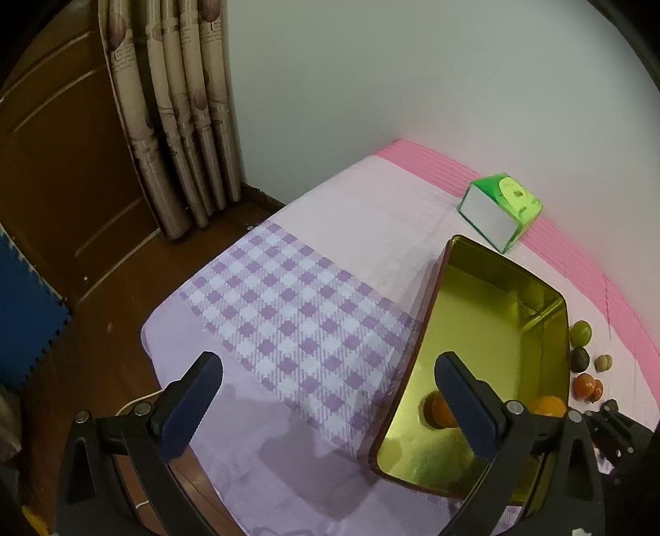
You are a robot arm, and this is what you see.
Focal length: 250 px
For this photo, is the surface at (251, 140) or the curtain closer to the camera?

curtain

